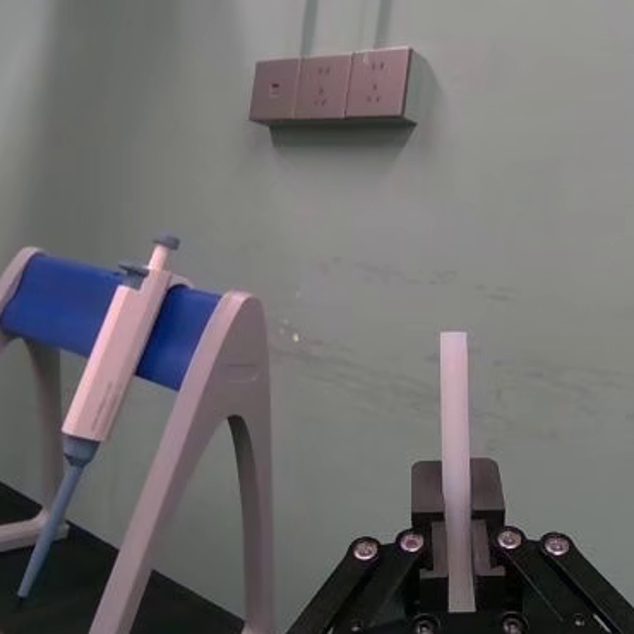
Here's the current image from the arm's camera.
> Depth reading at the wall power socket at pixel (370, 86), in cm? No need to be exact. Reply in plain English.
Depth: 84 cm.
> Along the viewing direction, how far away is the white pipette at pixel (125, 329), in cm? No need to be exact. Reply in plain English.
Roughly 45 cm.
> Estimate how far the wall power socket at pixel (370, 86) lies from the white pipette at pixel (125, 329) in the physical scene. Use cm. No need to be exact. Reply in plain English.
The distance is about 48 cm.
